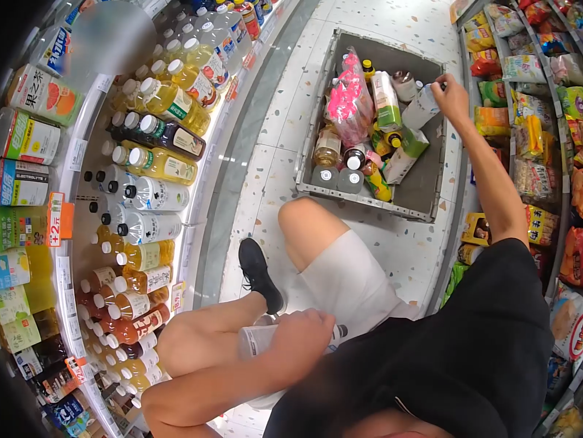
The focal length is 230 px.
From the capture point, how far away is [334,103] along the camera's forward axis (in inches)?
19.66

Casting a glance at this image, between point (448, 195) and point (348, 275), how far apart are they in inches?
26.88

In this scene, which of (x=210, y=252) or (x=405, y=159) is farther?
(x=210, y=252)

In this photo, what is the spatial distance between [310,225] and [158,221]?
0.41 meters

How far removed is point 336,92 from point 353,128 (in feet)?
0.38

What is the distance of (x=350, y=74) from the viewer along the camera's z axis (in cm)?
48.0

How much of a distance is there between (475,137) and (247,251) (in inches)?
32.60

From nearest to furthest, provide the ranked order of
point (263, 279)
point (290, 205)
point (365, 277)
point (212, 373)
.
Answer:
point (212, 373), point (365, 277), point (290, 205), point (263, 279)

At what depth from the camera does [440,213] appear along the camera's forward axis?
2.673 ft

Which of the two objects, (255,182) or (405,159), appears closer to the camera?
(405,159)

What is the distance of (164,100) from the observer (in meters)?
0.45

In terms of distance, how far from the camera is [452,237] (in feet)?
2.59

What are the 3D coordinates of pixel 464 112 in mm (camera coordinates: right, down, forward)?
(399, -259, 365)

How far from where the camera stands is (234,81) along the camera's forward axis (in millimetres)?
611

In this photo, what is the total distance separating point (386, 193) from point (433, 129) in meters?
0.30

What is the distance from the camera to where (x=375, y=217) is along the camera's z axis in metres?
0.84

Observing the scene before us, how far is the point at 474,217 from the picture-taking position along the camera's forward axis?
65.2cm

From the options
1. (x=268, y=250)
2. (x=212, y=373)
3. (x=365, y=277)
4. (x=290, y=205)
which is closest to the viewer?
(x=212, y=373)

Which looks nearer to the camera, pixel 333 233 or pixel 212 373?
pixel 212 373

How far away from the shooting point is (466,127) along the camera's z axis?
1.176 ft

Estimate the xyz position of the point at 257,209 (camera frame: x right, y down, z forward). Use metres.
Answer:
(-0.135, -0.036, 0.886)

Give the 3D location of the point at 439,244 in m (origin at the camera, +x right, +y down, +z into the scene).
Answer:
(0.640, 0.111, 0.822)

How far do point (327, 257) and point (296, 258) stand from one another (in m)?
0.10
